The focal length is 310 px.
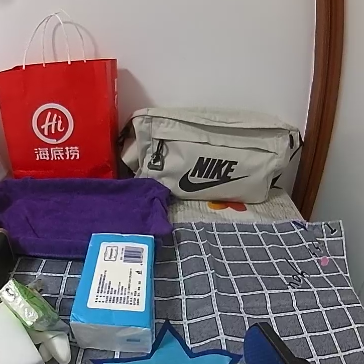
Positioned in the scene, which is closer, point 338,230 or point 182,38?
point 338,230

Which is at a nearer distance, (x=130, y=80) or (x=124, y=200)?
(x=124, y=200)

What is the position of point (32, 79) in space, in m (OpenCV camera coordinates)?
(-0.272, -0.207, 0.524)

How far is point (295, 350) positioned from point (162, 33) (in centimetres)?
63.9

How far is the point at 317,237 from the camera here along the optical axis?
1.857ft

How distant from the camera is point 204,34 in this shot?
2.122 feet

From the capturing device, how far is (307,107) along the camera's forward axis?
2.458 ft

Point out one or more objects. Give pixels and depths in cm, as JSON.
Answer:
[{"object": "blue tissue pack", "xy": [115, 288], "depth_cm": 33.3}, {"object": "sponge", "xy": [6, 349], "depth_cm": 23.7}]

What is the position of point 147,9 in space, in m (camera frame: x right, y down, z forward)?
(-0.054, -0.382, 0.606)

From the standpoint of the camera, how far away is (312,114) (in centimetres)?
73.5

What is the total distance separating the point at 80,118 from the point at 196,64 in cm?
29.1

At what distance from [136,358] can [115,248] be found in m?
0.147

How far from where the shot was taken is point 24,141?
0.577 meters

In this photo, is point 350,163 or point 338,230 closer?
point 338,230

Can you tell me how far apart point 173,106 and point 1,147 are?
0.438 m

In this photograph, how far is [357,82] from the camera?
1.948 ft

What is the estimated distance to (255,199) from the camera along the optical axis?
0.662 m

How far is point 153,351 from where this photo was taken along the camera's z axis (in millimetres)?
319
